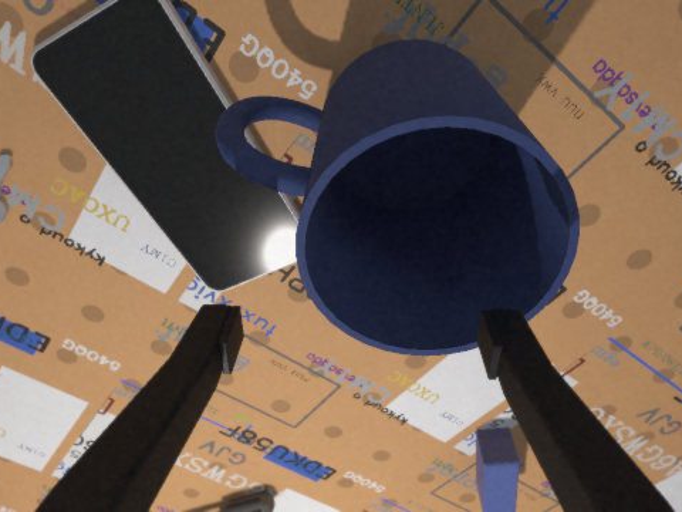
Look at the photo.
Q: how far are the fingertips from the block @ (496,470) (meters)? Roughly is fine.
I'd put it at 0.26 m.
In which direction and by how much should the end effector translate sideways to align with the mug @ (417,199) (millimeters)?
It comes to 29 mm to the right.
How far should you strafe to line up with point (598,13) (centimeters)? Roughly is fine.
Should be 10 cm to the right.
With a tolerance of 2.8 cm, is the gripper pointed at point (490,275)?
no
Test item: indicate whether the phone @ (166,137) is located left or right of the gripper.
Left, as far as I can tell.
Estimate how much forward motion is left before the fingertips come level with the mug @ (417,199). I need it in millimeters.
That'd be 123 mm.
